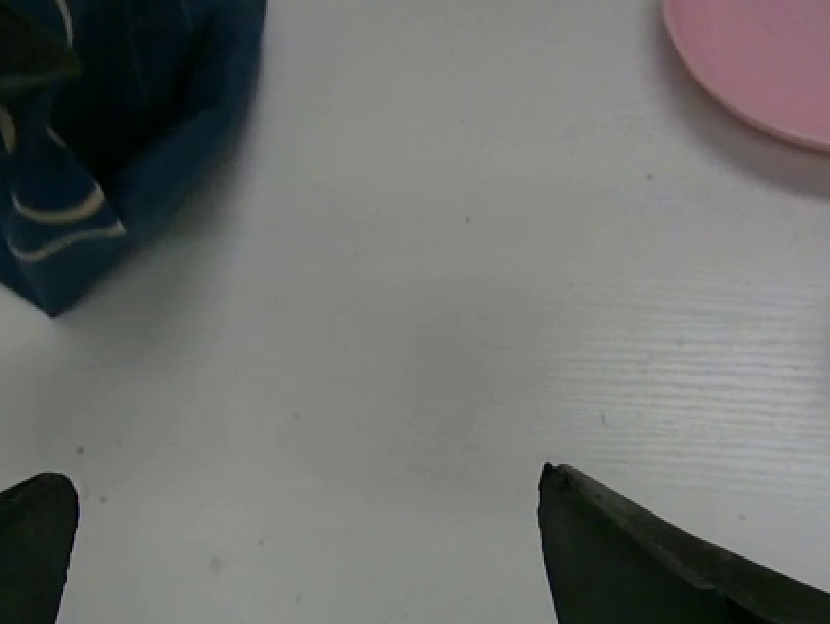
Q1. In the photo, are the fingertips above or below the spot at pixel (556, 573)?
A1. The fingertips appear above the spot at pixel (556, 573) in the photo.

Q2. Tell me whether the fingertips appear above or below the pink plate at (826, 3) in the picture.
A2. The fingertips appear below the pink plate at (826, 3) in the picture.

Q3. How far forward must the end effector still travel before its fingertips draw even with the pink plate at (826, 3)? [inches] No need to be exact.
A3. 11 in.

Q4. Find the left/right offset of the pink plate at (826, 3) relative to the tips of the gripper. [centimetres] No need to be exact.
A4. It's 24 cm right.

